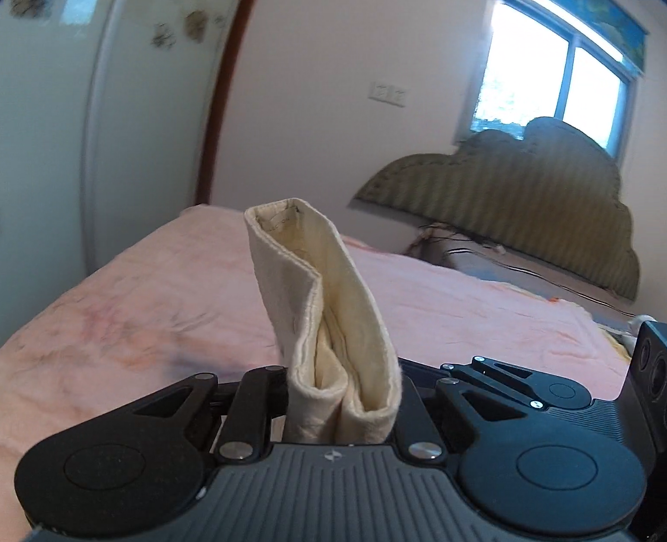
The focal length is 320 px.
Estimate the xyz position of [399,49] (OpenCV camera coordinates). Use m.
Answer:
(0.321, -1.080, 1.265)

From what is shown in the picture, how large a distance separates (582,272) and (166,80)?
238.6 cm

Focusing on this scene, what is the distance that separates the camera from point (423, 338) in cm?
56.1

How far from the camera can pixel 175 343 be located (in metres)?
0.369

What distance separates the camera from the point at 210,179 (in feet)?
5.074

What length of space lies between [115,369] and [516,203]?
1.752 meters

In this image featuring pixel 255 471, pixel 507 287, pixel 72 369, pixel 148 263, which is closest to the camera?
pixel 255 471

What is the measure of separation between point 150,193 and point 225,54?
0.777 meters

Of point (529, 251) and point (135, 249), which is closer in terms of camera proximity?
point (135, 249)

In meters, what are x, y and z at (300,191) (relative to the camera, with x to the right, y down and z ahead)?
(-0.163, -0.397, 1.568)

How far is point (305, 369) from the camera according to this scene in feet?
0.295

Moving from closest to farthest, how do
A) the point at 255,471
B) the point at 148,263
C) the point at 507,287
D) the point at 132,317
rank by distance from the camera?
the point at 255,471, the point at 132,317, the point at 148,263, the point at 507,287

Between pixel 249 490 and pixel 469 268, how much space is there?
122.0 cm

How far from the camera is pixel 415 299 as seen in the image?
68.1 centimetres

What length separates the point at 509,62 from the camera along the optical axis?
50.69 inches

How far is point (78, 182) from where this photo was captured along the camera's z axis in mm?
659

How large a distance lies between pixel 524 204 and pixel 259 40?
5.253 feet

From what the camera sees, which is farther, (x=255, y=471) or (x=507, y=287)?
(x=507, y=287)

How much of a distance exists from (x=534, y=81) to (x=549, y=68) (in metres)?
0.166

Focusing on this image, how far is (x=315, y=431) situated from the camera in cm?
8.5

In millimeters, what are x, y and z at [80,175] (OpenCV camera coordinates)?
(-704, -274, 660)

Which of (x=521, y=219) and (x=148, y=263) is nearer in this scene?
(x=148, y=263)

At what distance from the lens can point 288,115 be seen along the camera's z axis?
1421 mm
